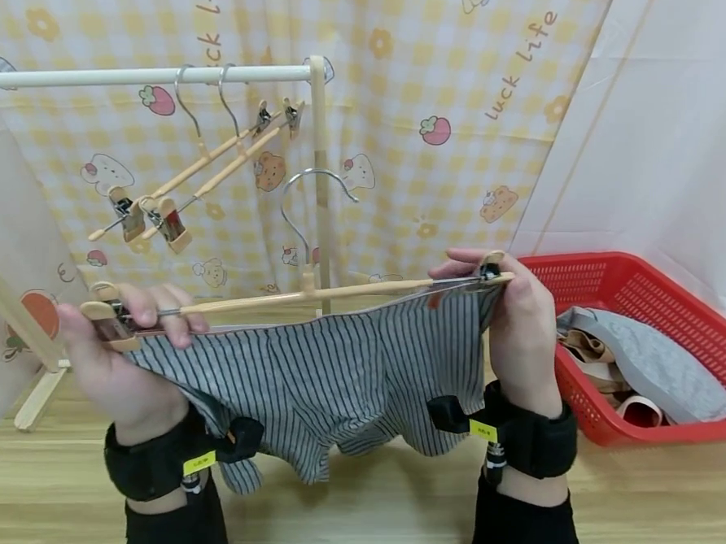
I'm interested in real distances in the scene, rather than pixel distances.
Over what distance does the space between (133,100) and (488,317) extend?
52.3cm

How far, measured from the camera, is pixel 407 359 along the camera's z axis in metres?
0.336

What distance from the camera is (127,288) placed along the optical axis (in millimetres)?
221

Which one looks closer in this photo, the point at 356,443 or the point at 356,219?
the point at 356,443

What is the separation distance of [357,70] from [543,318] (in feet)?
1.414

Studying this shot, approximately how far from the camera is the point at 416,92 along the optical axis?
1.592 feet

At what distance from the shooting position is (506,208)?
655mm

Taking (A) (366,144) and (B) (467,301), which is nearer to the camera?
(B) (467,301)

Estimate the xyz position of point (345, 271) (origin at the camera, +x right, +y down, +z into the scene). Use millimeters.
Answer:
(-33, -1, 685)

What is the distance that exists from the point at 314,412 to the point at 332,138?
0.407m

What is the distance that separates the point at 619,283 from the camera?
705 mm

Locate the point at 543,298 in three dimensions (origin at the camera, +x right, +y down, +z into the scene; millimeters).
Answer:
(130, 21, 289)

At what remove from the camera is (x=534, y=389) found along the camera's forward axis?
29.1 cm

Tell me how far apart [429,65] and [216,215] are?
38.5 centimetres

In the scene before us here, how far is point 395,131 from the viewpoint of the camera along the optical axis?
51.5 cm

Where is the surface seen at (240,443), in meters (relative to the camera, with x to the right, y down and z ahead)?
(-0.092, 0.144, 0.279)

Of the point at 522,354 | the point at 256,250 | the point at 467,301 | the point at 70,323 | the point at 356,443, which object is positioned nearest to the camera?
the point at 70,323

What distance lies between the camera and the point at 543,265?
70.9cm

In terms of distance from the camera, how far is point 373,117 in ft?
1.723

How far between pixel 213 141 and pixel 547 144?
19.10 inches

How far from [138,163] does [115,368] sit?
42.8 centimetres

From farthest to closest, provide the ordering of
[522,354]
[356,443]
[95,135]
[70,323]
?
[95,135]
[356,443]
[522,354]
[70,323]

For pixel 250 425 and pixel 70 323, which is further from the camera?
pixel 250 425
